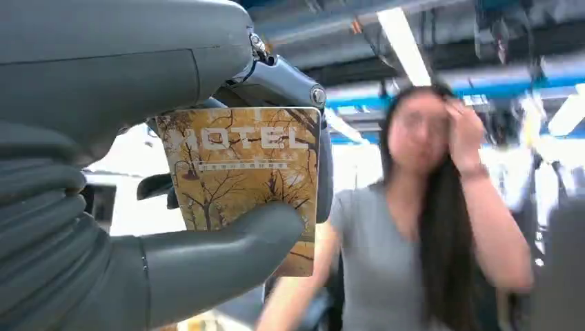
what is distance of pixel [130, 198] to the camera approximately 47.2 cm
